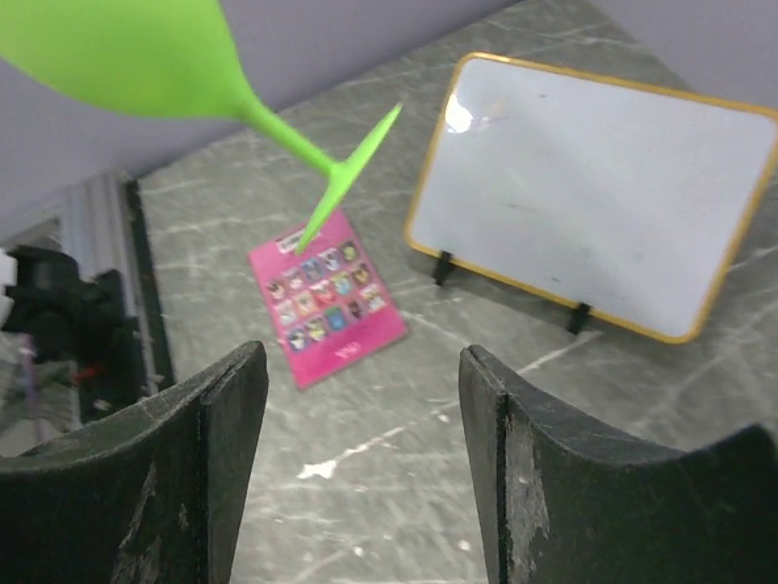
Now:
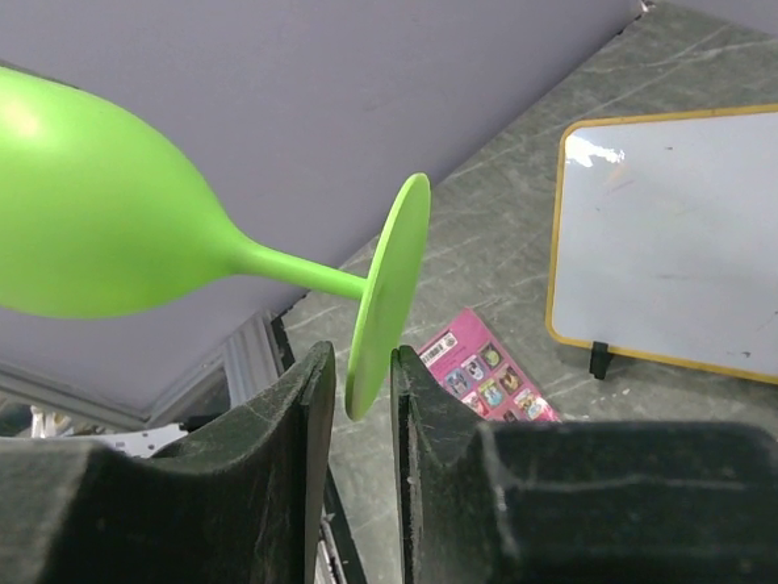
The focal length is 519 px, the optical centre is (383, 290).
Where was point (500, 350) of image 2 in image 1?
[358, 248]
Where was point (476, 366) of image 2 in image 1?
[332, 258]
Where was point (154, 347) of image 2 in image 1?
out of view
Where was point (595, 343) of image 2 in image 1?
[444, 253]
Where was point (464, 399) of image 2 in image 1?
[315, 285]
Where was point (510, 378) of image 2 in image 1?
[362, 273]
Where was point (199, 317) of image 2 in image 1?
[39, 156]
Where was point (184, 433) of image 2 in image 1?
[14, 263]
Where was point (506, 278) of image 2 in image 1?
[377, 187]
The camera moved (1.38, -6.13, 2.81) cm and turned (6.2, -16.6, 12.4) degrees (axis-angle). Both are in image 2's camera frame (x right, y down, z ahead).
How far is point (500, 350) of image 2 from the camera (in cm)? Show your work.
Match in image 1: (358, 248)
Lens distortion: small
Corrected for the turn = (358, 248) rotated by (-6.2, 16.6, -12.4) degrees = (507, 294)
Parallax in y = 294 − 350 = -56 px
Pixels from centre = 294 − 290 = 4 px
Depth = (focal length × move down − pixels from centre × move ahead) ÷ parallax = (519 × (-6.13) − 4 × 2.81) ÷ (-56) = (-3181.47 − 11.24) ÷ (-56) = -3192.71 ÷ (-56) = 57.0 cm
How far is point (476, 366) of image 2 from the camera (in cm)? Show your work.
Match in image 1: (332, 258)
Lens distortion: small
Corrected for the turn = (332, 258) rotated by (-6.2, 16.6, -12.4) degrees = (483, 309)
Parallax in y = 309 − 366 = -57 px
Pixels from centre = 309 − 290 = 19 px
Depth = (focal length × move down − pixels from centre × move ahead) ÷ parallax = (519 × (-6.13) − 19 × 2.81) ÷ (-57) = (-3181.47 − 53.39) ÷ (-57) = -3234.86 ÷ (-57) = 56.8 cm
